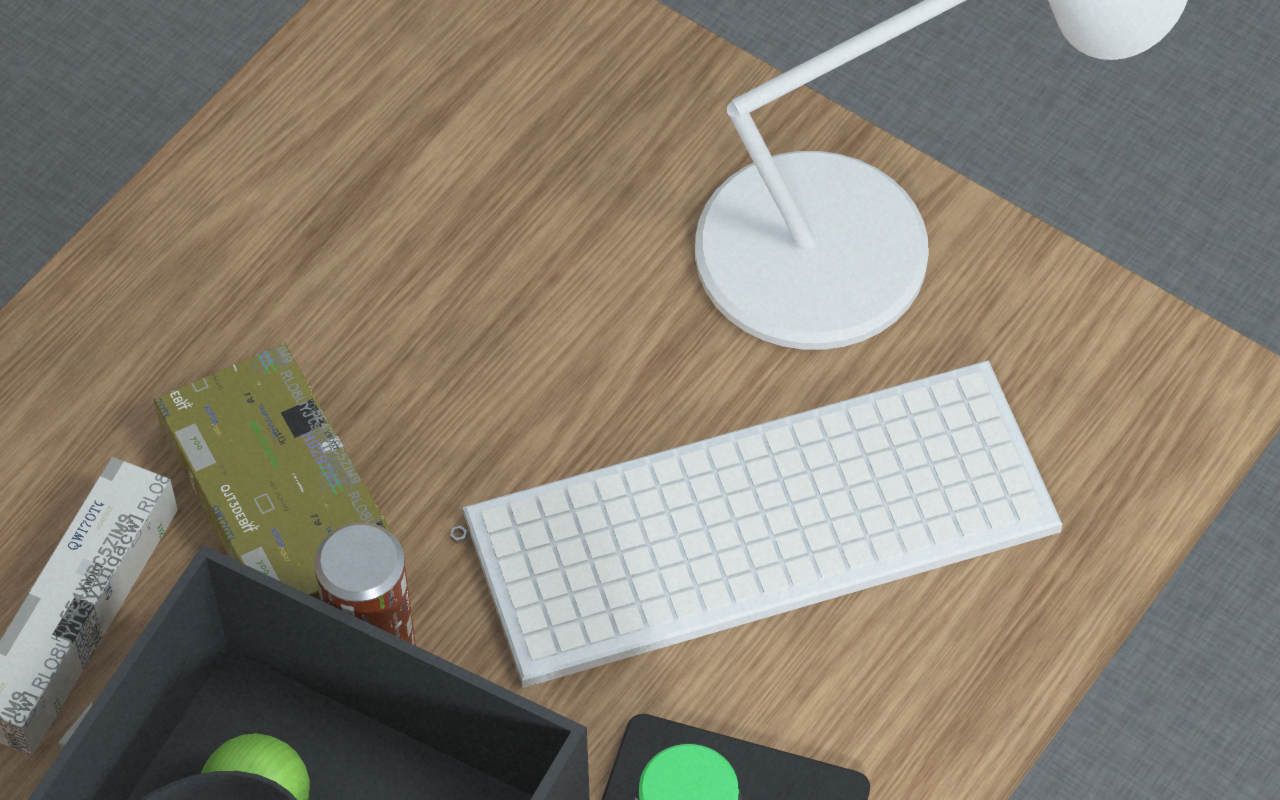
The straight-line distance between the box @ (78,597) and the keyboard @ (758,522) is 0.43 m.
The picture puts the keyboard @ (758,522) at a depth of 2.10 m.
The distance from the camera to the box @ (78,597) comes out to 2.05 m.
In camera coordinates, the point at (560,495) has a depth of 2.11 m.
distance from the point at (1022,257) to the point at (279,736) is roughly 0.60 m
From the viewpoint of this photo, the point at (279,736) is 2.04 m away.
